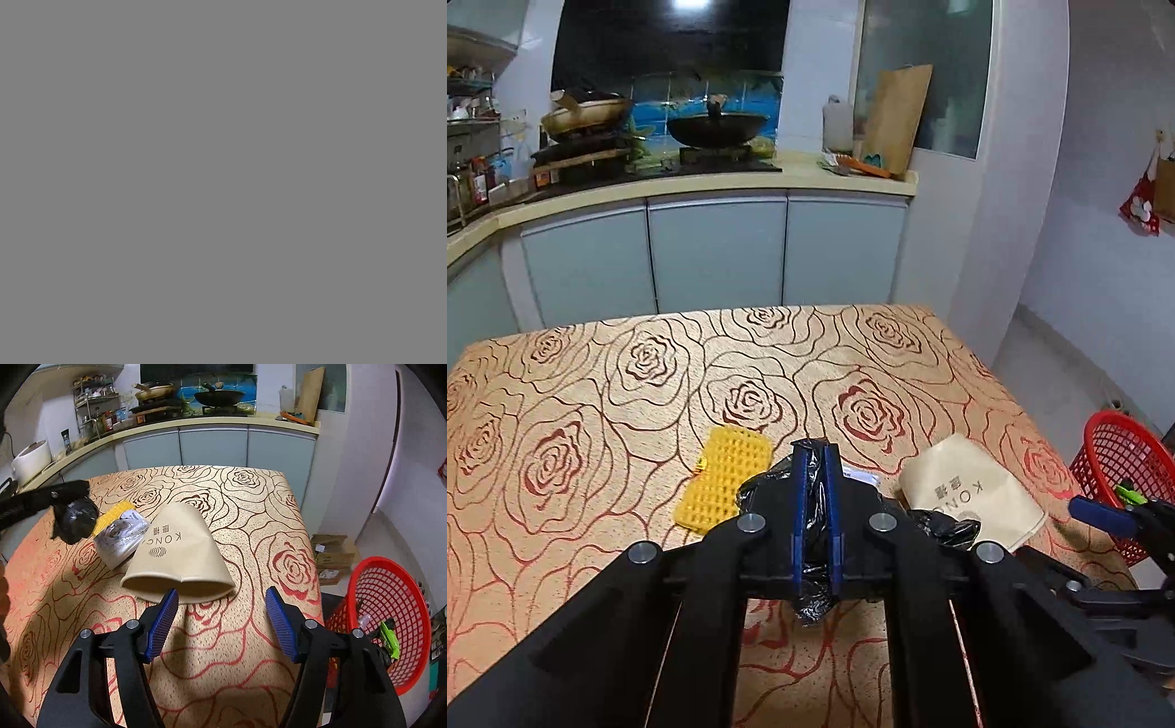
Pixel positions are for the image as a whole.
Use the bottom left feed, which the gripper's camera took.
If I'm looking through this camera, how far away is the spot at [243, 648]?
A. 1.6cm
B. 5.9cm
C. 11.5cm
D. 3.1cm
C.
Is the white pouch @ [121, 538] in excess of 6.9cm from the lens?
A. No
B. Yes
B.
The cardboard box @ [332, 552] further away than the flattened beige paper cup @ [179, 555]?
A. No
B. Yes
B.
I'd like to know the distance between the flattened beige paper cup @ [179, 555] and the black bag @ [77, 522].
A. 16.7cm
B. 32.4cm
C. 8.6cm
C.
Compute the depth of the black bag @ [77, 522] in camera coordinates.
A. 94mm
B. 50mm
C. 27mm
A.
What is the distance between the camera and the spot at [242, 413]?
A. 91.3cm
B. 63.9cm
A.
